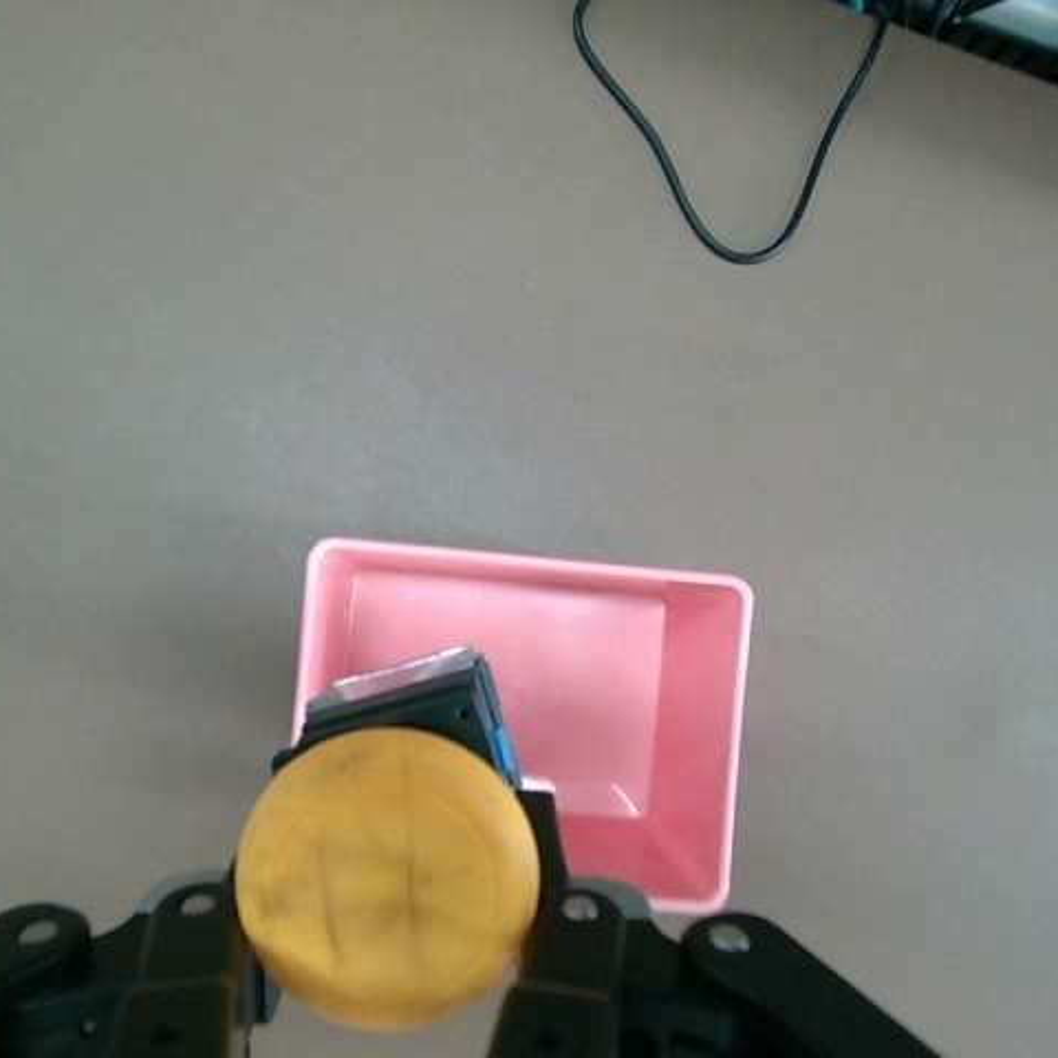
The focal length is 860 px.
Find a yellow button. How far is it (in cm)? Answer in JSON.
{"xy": [391, 878], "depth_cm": 11.3}
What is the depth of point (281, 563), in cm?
33.7
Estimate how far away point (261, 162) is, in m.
0.341
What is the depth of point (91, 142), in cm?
33.7
